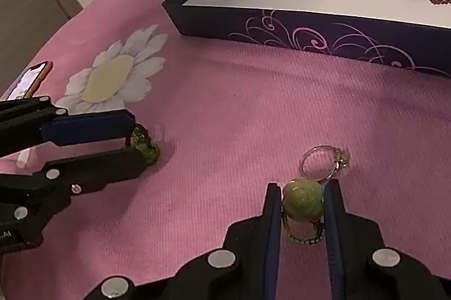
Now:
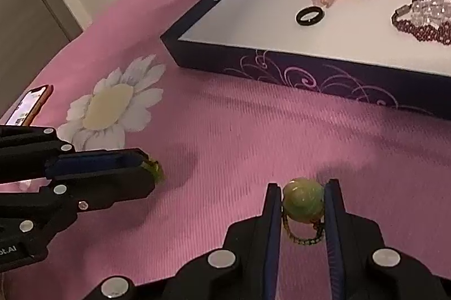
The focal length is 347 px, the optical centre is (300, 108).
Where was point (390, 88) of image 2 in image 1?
[406, 48]
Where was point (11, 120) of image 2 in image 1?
[9, 98]
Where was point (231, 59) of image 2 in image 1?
[236, 22]
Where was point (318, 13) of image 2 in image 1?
out of view
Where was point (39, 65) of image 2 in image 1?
[39, 44]
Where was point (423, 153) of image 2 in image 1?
[443, 116]
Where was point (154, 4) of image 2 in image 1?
out of view
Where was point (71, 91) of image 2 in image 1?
[71, 65]
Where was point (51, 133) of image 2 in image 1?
[47, 100]
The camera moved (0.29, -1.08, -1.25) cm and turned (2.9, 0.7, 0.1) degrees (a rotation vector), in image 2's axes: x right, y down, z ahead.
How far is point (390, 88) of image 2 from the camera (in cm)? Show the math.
Same point in image 1: (406, 48)
Lens distortion: too large to triangulate
Depth by eye ≈ 17.2 cm
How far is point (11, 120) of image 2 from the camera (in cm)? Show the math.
Same point in image 1: (9, 98)
Lens distortion: too large to triangulate
Depth by eye ≈ 35.3 cm
